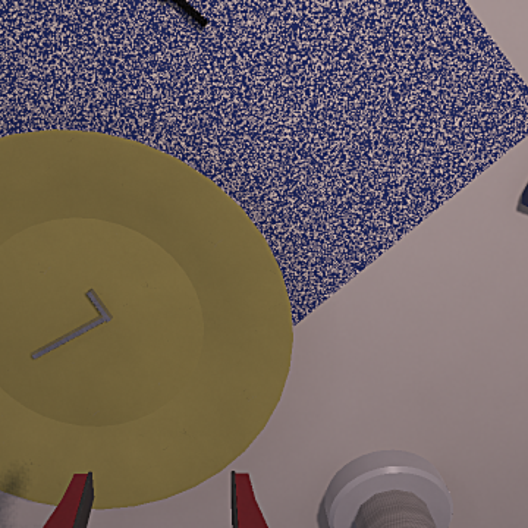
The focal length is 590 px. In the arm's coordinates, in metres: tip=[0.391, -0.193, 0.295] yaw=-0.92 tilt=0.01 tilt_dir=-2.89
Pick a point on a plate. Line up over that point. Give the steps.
Plate: pixel (25, 285)
Spot straight below the gripper: (193, 197)
Gap right in the picture ~ -0.107 m
Gap up in the picture ~ -0.062 m
Picture right, in the arm's axes = (cos(yaw), sin(yaw)) = (cos(-0.92), sin(-0.92)) = (0.606, -0.796)
Picture up, in the arm's axes = (-sin(yaw), cos(yaw)) = (0.796, 0.606)
Move = gap right * picture right + gap up * picture up = -0.107 * (0.606, -0.796) + (-0.062) * (0.796, 0.606) = (-0.114, 0.048) m
Target = tip + move = (0.391, -0.193) + (-0.114, 0.048) = (0.277, -0.145) m
Length of the move = sqrt((-0.114)**2 + 0.048**2) = 0.124 m
Lined up to begin with (within 0.02 m)? 0.124 >= 0.02, so no
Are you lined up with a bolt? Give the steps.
Bolt: pixel (192, 12)
Spot straight below the gripper: (193, 197)
Gap right in the picture ~ 0.000 m
Gap up in the picture ~ 0.097 m
Picture right, in the arm's axes = (cos(yaw), sin(yaw)) = (cos(-0.92), sin(-0.92)) = (0.606, -0.796)
Picture up, in the arm's axes = (-sin(yaw), cos(yaw)) = (0.796, 0.606)
Move = gap right * picture right + gap up * picture up = 0.000 * (0.606, -0.796) + 0.097 * (0.796, 0.606) = (0.077, 0.059) m
Target = tip + move = (0.391, -0.193) + (0.077, 0.059) = (0.468, -0.134) m
Length of the move = sqrt(0.077**2 + 0.059**2) = 0.097 m
Lined up (within 0.02 m)? 0.097 >= 0.02, so no
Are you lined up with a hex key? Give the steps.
Hex key: pixel (79, 329)
Spot straight below the gripper: (193, 197)
Gap right in the picture ~ -0.074 m
Gap up in the picture ~ -0.091 m
Picture right, in the arm's axes = (cos(yaw), sin(yaw)) = (cos(-0.92), sin(-0.92)) = (0.606, -0.796)
Picture up, in the arm's axes = (-sin(yaw), cos(yaw)) = (0.796, 0.606)
Move = gap right * picture right + gap up * picture up = -0.074 * (0.606, -0.796) + (-0.091) * (0.796, 0.606) = (-0.117, 0.004) m
Target = tip + move = (0.391, -0.193) + (-0.117, 0.004) = (0.274, -0.189) m
Length of the move = sqrt((-0.117)**2 + 0.004**2) = 0.117 m
Lined up (within 0.02 m)? 0.117 >= 0.02, so no
